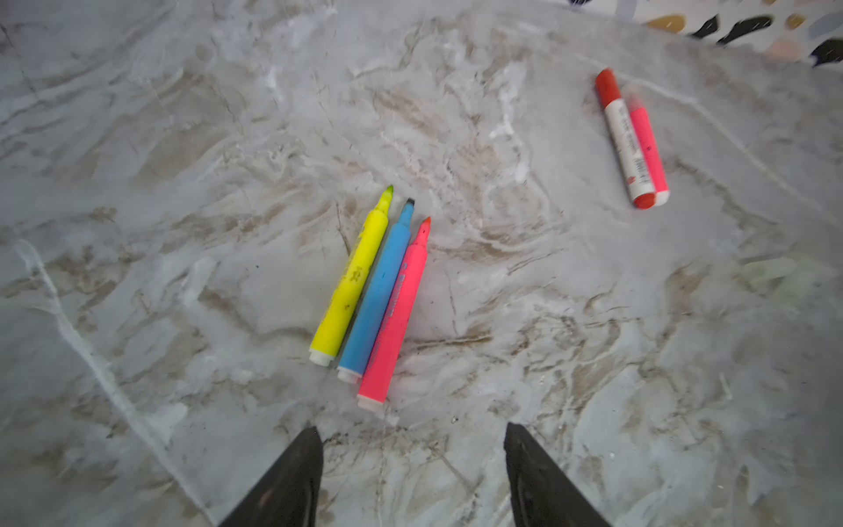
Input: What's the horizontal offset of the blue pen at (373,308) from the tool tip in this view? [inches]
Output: 1.0 inches left
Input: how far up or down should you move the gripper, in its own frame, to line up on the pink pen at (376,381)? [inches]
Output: 1.3 inches down
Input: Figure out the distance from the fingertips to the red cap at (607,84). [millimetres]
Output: 356 millimetres
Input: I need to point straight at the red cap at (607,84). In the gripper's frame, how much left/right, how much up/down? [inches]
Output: 7.6 inches right; 4.5 inches up
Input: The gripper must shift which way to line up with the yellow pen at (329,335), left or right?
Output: Left
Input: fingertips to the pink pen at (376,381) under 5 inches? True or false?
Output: True
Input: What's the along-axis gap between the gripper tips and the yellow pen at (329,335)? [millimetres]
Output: 75 millimetres
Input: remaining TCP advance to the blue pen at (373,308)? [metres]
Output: 0.089 metres
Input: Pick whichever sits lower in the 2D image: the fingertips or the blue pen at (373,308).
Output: The fingertips
